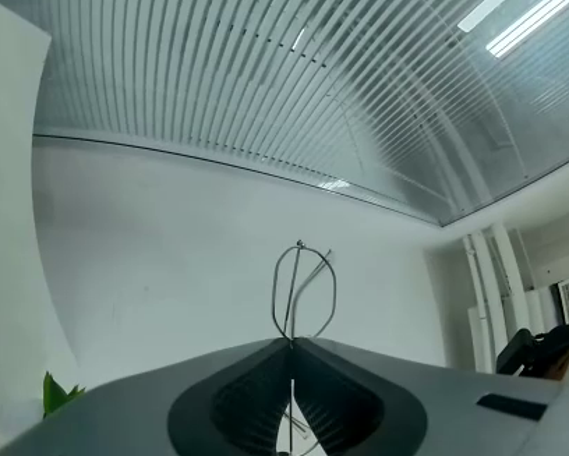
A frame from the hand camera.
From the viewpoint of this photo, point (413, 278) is 39.7 inches away.
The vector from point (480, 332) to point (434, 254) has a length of 23.8 inches.
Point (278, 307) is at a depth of 25.8 inches.
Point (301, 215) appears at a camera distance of 30.0 inches.
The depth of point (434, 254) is 46.7 inches.
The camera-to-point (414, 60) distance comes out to 10.6 inches.
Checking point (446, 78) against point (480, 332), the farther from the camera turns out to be point (480, 332).
